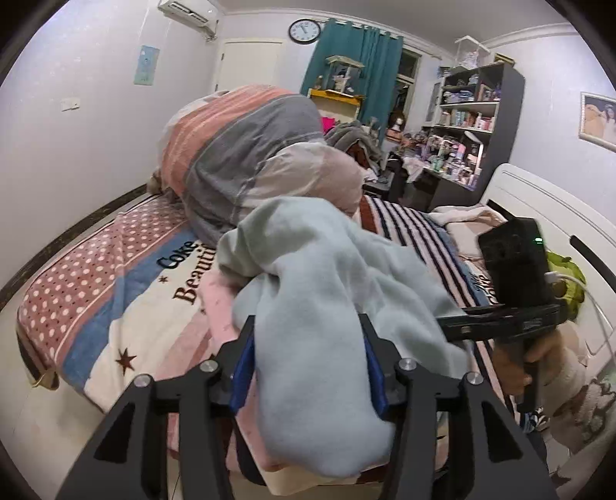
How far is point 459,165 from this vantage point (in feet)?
5.74

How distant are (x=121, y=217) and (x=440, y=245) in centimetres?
137.2

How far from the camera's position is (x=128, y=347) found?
0.31 m

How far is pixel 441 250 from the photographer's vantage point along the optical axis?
1.00 m

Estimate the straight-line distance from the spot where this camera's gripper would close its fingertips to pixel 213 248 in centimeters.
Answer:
55.0

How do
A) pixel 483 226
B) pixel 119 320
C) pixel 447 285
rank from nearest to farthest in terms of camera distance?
pixel 119 320
pixel 447 285
pixel 483 226

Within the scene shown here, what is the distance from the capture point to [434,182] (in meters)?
1.55

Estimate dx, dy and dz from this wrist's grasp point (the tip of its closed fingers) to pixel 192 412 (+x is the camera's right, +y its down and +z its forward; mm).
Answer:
(-36, 14, -73)

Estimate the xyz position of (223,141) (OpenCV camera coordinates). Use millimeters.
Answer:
(-227, -327, 559)

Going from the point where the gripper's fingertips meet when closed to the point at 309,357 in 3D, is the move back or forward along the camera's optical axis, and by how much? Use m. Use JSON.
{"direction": "back", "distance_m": 0.037}

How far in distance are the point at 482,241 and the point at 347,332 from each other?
226mm

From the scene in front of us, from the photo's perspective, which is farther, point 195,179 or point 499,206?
point 499,206

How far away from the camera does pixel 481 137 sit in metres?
1.35

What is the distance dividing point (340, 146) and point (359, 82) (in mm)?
1270

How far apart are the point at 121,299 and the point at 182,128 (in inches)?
19.89

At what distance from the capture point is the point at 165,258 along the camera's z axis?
53.1 centimetres

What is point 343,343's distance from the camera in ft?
0.32

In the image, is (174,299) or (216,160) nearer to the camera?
(174,299)

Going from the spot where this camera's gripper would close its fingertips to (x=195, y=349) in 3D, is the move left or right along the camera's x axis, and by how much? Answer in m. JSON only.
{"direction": "left", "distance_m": 0.192}

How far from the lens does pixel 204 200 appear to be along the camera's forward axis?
0.59 meters

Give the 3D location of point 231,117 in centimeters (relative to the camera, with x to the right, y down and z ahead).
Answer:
(-21.5, -41.4, 56.7)

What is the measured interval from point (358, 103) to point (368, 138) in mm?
850

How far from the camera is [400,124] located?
8.387 feet

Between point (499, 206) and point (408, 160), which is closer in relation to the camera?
point (499, 206)

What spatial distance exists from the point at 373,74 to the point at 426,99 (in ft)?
2.58

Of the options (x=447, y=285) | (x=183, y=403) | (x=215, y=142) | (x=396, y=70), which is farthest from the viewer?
(x=396, y=70)

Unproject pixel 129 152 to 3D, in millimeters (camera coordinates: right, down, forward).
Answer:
(-1645, -1007, 1578)
